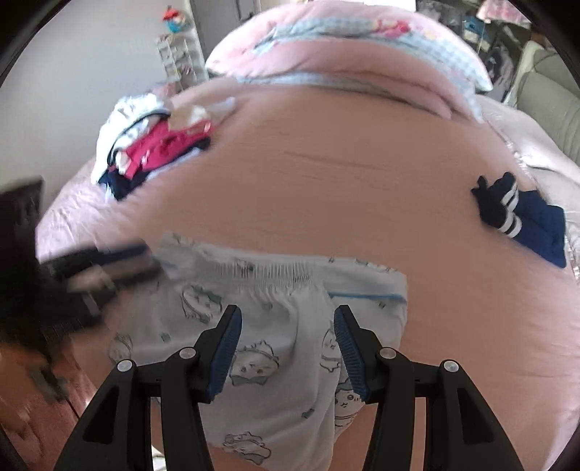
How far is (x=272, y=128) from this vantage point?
1.294 feet

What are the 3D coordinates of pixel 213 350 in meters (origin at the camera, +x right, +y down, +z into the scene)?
(-0.030, 0.039, 0.077)

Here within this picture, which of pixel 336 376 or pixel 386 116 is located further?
pixel 386 116

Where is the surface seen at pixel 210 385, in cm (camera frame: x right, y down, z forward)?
(-2.7, 4.6, 6.3)

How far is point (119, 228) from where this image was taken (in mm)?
274

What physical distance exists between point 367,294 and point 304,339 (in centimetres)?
5.9

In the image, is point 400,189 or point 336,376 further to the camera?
point 400,189

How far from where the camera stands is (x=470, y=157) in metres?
0.292

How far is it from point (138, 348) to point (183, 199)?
0.687 feet

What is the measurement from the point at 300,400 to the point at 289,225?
167mm

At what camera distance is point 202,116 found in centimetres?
41.1

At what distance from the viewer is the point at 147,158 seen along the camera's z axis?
1.153ft

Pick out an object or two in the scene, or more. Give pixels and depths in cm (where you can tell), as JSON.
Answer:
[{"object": "pyjama trousers", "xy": [276, 348]}, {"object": "pink bed sheet", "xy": [326, 188], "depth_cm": 26.2}, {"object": "navy striped garment", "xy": [522, 221]}]

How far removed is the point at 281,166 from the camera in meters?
0.304

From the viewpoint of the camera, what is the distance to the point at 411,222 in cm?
21.7

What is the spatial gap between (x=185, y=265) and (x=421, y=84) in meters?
0.675

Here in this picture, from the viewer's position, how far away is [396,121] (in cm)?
37.9

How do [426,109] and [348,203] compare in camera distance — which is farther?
[426,109]
